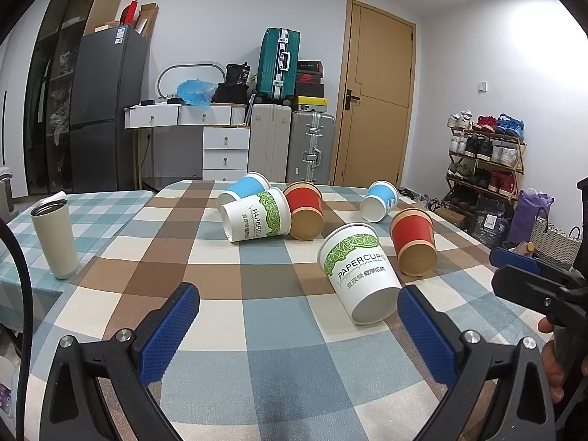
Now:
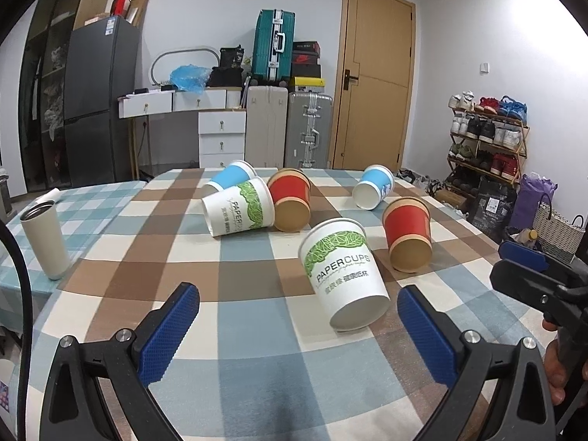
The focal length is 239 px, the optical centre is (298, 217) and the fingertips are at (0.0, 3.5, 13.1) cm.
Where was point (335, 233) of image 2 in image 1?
[353, 235]
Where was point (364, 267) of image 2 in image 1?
[381, 264]
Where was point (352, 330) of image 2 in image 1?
[370, 324]
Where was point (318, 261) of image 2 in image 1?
[339, 260]
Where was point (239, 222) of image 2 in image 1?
[257, 229]
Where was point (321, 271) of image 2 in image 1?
[342, 269]
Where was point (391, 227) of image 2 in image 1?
[398, 235]
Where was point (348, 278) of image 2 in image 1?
[368, 273]
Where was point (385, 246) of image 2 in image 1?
[393, 253]
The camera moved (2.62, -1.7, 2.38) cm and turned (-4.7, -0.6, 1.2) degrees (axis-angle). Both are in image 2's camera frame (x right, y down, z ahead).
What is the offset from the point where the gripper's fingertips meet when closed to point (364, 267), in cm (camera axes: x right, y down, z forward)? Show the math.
Same point in image 1: (381, 264)
Lens distortion: small
With the camera's turn undone = (381, 264) rotated by (4.7, 0.6, -1.2) degrees = (384, 242)
Shift in y = 242 - 267 = -25 px
Pixels from centre = 242 - 217 = 25 px
Depth = (focal length * move down - pixels from centre * move ahead) / shift = (239 * (-1.7) - 25 * 2.38) / (-25) = (-406.3 - 59.5) / (-25) = -465.8 / (-25) = 18.6 cm
Right of the camera ~ 5.4 cm
Down from the camera ~ 4.0 cm
From the fingertips = (right, down, depth) - fingertips = (5.4, 4.0, 18.6) - (0.0, 3.5, 13.1) = (5.4, 0.5, 5.5) cm
Between the fingers? no
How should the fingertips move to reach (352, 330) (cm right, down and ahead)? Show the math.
Same point in image 1: (370, 324)
Lens distortion: large, but it has little effect on this depth
With the camera's turn undone = (370, 324) rotated by (4.7, 0.6, -1.2) degrees = (372, 300)
Shift in y = 300 - 330 = -30 px
Pixels from centre = 300 - 217 = 83 px
Depth = (focal length * move down - pixels from centre * move ahead) / shift = (239 * (-1.7) - 83 * 2.38) / (-30) = (-406.3 - 197.54) / (-30) = -603.84 / (-30) = 20.1 cm
Right of the camera ~ 5.1 cm
Down from the camera ~ 10.6 cm
From the fingertips = (right, down, depth) - fingertips = (5.1, 10.6, 20.1) - (0.0, 3.5, 13.1) = (5.1, 7.1, 7.0) cm
Between the fingers? no
